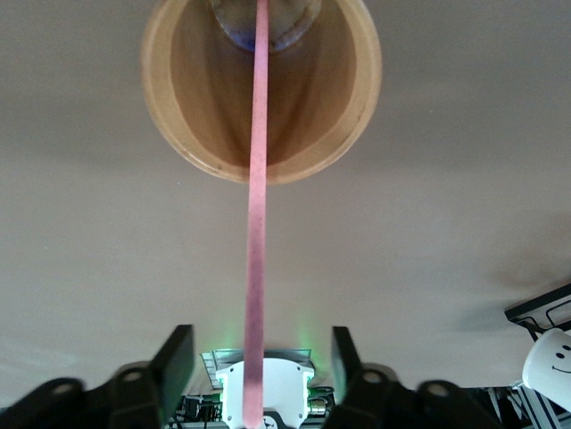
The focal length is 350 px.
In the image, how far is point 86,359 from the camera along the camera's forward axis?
607mm

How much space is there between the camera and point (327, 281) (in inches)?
17.53

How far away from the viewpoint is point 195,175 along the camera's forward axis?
0.306 m

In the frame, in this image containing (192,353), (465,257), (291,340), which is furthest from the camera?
(291,340)

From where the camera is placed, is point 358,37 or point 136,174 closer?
point 358,37

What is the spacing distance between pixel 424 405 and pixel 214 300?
399 mm

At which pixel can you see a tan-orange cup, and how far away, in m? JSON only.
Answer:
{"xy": [186, 80], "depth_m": 0.139}

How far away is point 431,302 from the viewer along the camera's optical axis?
501 millimetres

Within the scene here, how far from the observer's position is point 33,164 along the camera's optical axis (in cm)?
28.9

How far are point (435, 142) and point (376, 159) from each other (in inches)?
1.96

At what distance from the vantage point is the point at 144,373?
115mm

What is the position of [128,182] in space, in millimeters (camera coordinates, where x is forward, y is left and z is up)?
(308, 142, 30)

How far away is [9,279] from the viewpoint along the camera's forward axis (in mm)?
413

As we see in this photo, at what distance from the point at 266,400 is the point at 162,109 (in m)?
0.569

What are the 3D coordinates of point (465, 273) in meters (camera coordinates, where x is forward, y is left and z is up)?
(0.447, -0.231, -0.076)

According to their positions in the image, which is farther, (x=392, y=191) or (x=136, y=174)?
(x=392, y=191)

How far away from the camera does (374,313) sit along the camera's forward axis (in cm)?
52.1

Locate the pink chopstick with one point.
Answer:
[258, 223]

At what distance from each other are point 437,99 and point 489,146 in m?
0.075
